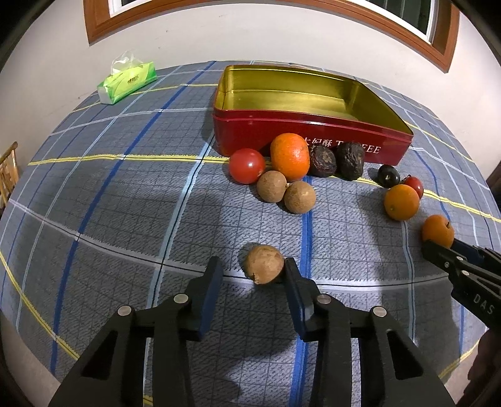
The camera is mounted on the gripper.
Ignore everything else; how wide is the lone brown round fruit located at x=264, y=264? Use metres. -> 0.024 metres
I'd like to know the distance between the lone brown round fruit located at x=264, y=264 and the tomato located at x=246, y=165. Use metres. -> 0.079 metres
Find the depth of the tomato located at x=246, y=165. Use metres. -> 0.149 metres
How far is the red tin located at x=284, y=124 from the green tissue pack located at x=127, y=82? Use metres. -> 0.394 metres
